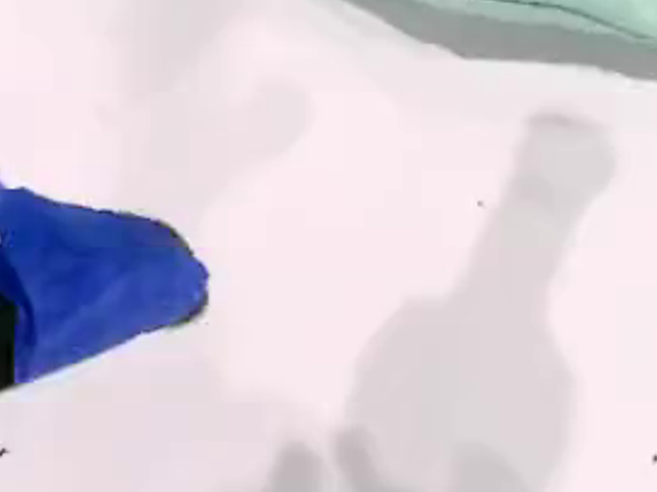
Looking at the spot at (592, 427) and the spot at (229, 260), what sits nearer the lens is the spot at (592, 427).
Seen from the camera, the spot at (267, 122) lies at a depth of 0.207 m.
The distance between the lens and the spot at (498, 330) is 0.185 m.
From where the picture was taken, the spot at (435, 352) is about 0.190 m away.
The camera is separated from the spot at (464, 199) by 0.189 m.
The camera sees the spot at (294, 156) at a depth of 0.205 m.
